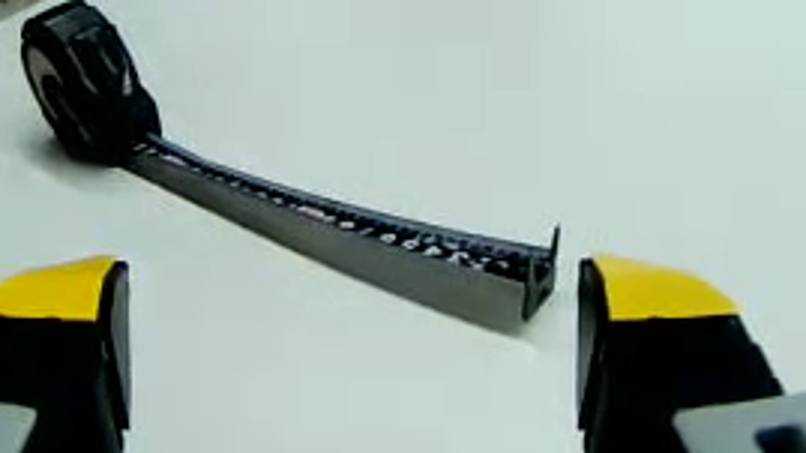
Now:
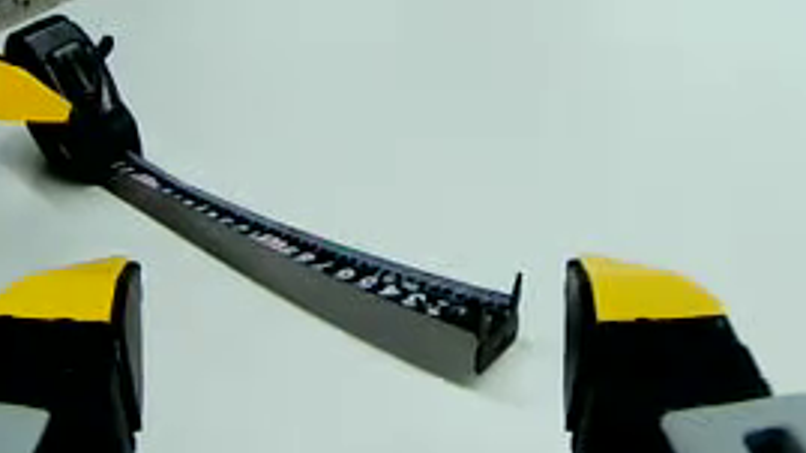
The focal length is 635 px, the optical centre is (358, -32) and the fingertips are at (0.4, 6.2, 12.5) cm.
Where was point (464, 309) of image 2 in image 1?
[506, 263]
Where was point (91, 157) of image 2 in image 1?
[111, 140]
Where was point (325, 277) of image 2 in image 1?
[365, 242]
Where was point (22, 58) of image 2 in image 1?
[42, 42]
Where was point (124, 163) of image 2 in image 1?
[145, 145]
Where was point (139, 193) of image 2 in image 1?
[164, 172]
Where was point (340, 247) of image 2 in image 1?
[378, 214]
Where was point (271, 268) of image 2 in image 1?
[307, 236]
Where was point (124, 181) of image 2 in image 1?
[147, 162]
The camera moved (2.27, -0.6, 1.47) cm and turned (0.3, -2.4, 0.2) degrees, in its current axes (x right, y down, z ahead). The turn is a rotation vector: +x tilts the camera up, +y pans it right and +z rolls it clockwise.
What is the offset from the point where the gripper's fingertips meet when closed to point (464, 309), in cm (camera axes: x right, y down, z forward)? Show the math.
Match in image 1: (506, 263)
Lens distortion: large, but it mostly cancels out here
Corrected for the turn = (506, 263) rotated by (-0.3, 2.4, -0.2) degrees = (536, 270)
Disparity in x = 536 - 464 = 72 px
Pixels from centre = 536 - 358 = 178 px
Depth = (focal length · move right - pixels from centre · move ahead) / disparity = (635 · 2.27 - 178 · 1.47) / 72 = (1441.45 - 261.66) / 72 = 1179.79 / 72 = 16.4 cm
Right of the camera ≈ 3.1 cm
Down from the camera ≈ 9.9 cm
From the fingertips = (right, down, depth) - fingertips = (3.1, 9.9, 16.4) - (0.4, 6.2, 12.5) = (2.7, 3.7, 3.9) cm
Would the fingertips close on that exact spot? no
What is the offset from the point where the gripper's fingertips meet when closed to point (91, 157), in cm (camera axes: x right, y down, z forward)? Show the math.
Match in image 1: (111, 140)
Lens distortion: too large to triangulate
Estimated depth ≈ 30.4 cm
Right of the camera ≈ -14.1 cm
Down from the camera ≈ 10.0 cm
From the fingertips = (right, down, depth) - fingertips = (-14.1, 10.0, 30.4) - (0.4, 6.2, 12.5) = (-14.5, 3.8, 17.9) cm
Would the fingertips close on that exact spot? no
